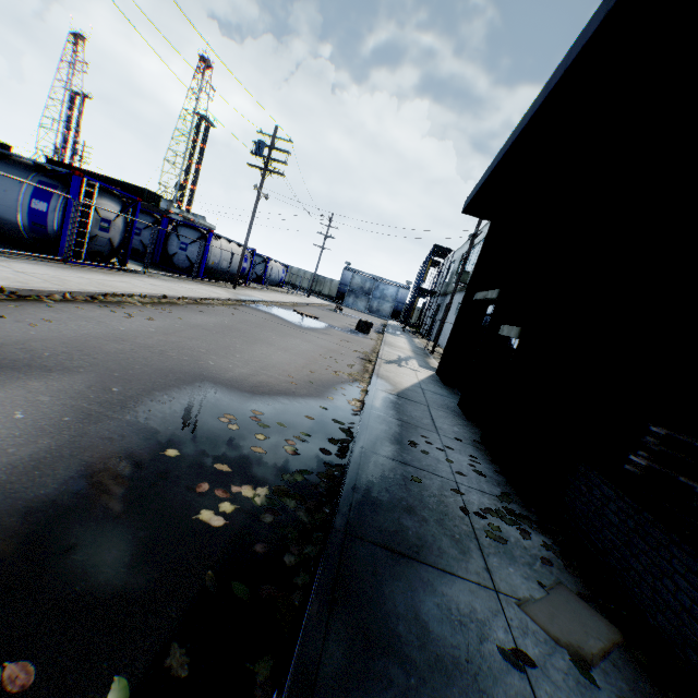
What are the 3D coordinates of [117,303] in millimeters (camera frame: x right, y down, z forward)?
(-6262, -1223, 9430)

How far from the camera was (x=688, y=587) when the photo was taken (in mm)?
2660

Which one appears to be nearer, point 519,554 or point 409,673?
point 409,673

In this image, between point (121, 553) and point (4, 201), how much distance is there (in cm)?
1533

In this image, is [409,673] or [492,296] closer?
[409,673]

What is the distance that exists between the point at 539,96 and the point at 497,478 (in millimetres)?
6044

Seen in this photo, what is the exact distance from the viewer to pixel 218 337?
9336mm

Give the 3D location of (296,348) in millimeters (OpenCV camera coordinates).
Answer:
(-1693, -17, 11172)

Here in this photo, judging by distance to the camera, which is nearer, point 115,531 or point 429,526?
point 115,531

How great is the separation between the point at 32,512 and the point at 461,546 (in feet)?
11.7

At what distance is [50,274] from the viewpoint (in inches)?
371

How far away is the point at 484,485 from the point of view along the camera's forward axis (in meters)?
4.93

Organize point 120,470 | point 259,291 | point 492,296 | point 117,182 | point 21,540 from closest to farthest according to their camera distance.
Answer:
1. point 21,540
2. point 120,470
3. point 492,296
4. point 259,291
5. point 117,182

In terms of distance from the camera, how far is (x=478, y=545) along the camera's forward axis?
348 cm

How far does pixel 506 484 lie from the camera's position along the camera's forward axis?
5.22 m

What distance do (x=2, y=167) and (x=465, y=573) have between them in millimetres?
17706

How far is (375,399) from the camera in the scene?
24.6 ft

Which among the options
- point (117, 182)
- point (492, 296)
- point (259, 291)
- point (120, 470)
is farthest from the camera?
point (117, 182)

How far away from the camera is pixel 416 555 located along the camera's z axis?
3045 mm

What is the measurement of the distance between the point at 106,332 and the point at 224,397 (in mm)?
3262

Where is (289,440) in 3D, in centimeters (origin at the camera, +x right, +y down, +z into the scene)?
(-82, 126, 484)

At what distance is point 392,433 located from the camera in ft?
19.0

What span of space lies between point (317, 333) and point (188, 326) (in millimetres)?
7331
